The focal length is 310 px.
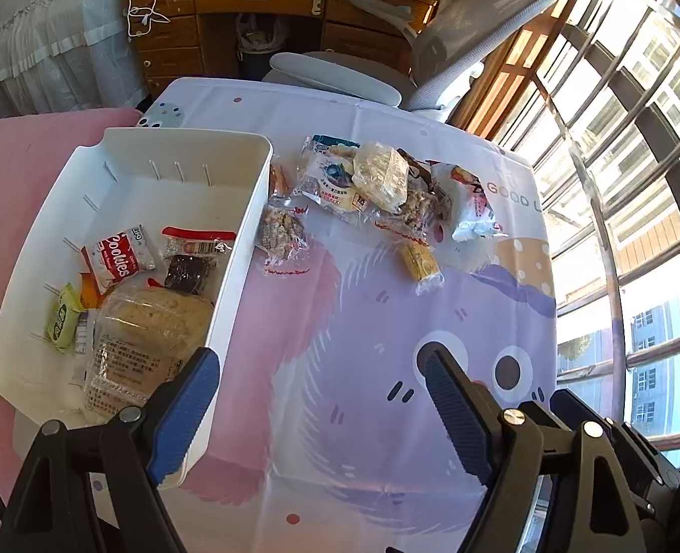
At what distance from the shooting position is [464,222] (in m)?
0.31

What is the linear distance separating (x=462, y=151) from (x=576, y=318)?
0.34 meters

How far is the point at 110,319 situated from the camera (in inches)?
8.71

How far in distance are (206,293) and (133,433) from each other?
225 mm

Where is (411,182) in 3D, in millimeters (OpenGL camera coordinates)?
(89, 114, -359)

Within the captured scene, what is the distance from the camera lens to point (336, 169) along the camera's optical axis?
32.5cm

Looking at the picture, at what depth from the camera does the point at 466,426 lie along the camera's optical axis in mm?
80

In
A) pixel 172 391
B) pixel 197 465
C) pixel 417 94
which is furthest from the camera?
pixel 417 94

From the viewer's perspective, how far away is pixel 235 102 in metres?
0.40

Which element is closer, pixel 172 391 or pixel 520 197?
pixel 172 391

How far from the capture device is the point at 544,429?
0.07 meters

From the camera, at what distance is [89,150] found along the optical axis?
10.14 inches

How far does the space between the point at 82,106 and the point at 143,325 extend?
65.25 inches

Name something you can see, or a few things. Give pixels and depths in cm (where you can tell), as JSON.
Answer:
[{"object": "barred window", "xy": [632, 182]}, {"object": "grey office chair", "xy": [466, 27], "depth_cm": 49.1}, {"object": "red-topped wrapper", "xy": [193, 260], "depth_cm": 28.5}, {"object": "small green packet", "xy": [61, 318], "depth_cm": 22.5}]

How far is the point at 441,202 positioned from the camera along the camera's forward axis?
0.34 metres

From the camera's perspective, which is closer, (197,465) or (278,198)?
(197,465)

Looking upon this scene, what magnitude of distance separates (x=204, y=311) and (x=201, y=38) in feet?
4.01

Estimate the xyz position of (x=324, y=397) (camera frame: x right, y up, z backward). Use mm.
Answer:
(-13, -113, -273)
